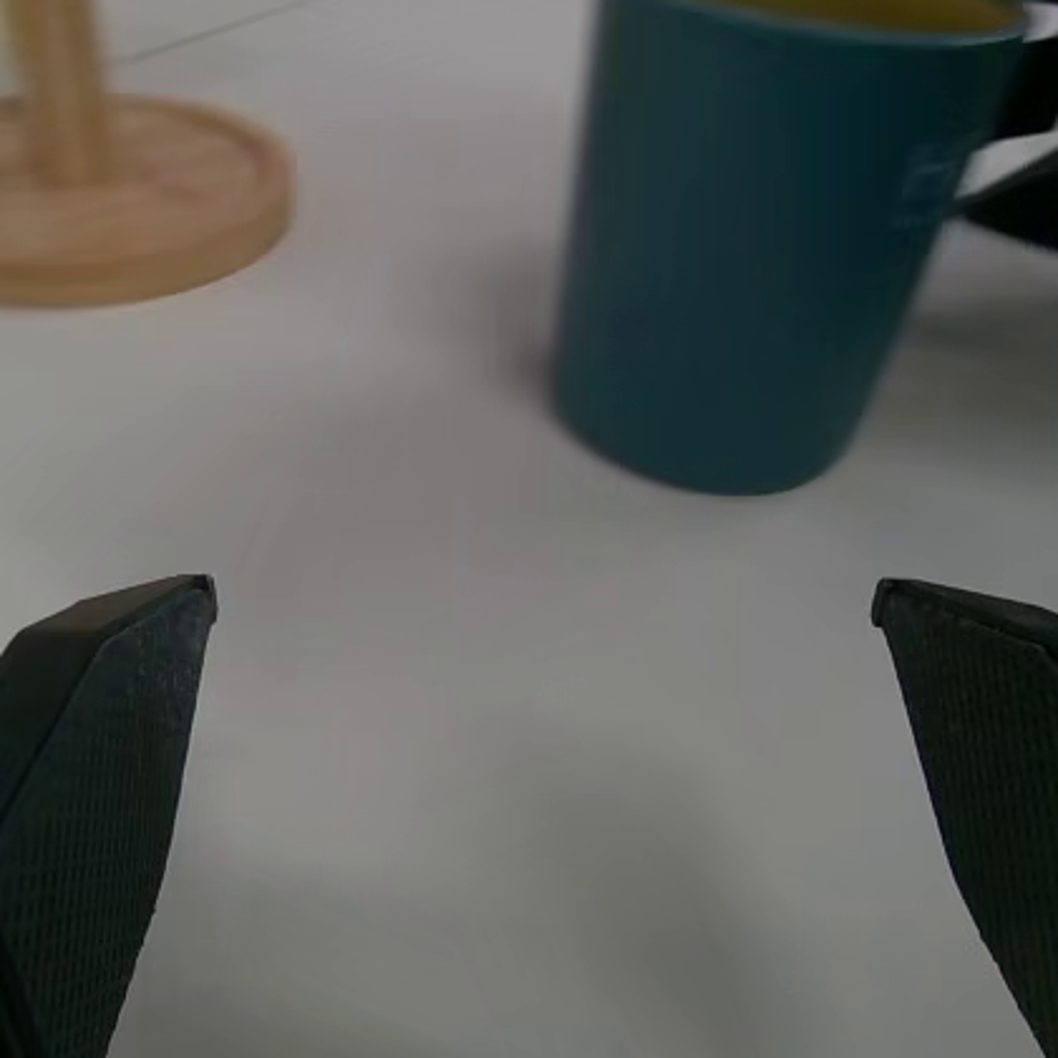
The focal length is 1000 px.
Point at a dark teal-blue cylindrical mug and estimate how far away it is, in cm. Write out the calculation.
Pixel: (714, 170)
Endpoints: (576, 192), (937, 235)
Span in pixels = √((937 − 576)² + (235 − 192)²) = 364 px
True span ≈ 6.7 cm
Depth = focal length × true span / span in pixels = 1000 × 6.7 / 364 = 18.4 cm
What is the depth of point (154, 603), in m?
0.090
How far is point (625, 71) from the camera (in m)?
0.172
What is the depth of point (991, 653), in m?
0.082
